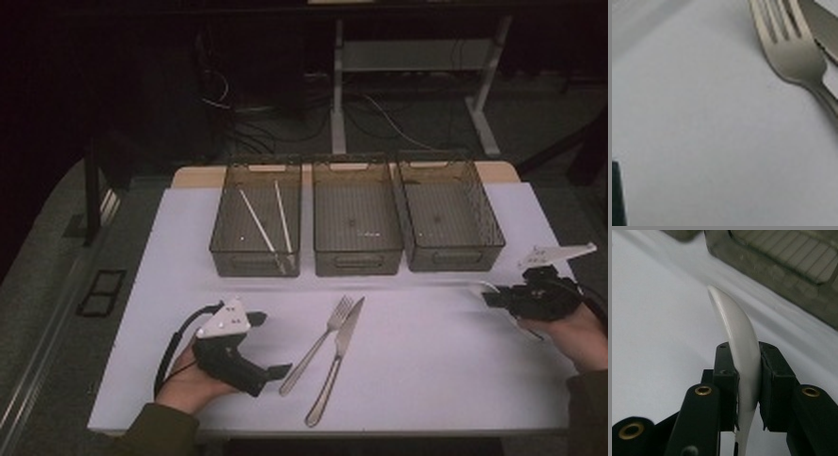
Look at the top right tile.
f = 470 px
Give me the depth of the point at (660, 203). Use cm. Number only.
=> 15.9
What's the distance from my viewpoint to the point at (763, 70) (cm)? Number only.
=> 20.1
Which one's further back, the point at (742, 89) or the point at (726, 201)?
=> point at (742, 89)
